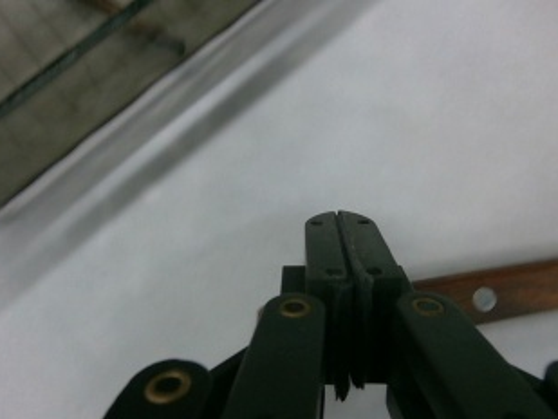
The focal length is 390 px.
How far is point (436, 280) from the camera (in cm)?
11.2
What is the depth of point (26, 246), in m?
0.122
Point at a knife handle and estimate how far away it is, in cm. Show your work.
Location: (497, 293)
Edge pixels: (514, 265), (522, 313)
Apparent span = sqrt((522 - 514)^2 + (313 - 265)^2) = 49 px
Physical span ≈ 1.3 cm
Distance from the camera = focal length * physical span / apparent span = 390 * 1.3 / 49 = 10.3 cm
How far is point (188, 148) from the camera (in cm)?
12.3
